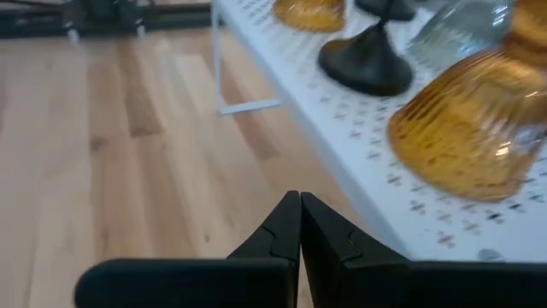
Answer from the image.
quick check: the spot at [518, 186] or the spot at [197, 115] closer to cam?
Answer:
the spot at [518, 186]
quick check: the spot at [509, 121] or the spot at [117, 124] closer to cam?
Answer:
the spot at [509, 121]
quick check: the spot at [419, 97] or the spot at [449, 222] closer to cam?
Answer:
the spot at [449, 222]
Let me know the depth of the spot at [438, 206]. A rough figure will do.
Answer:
5 in
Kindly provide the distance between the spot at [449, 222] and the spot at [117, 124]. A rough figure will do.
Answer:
14 in
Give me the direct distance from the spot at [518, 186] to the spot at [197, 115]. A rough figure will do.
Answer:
13 in
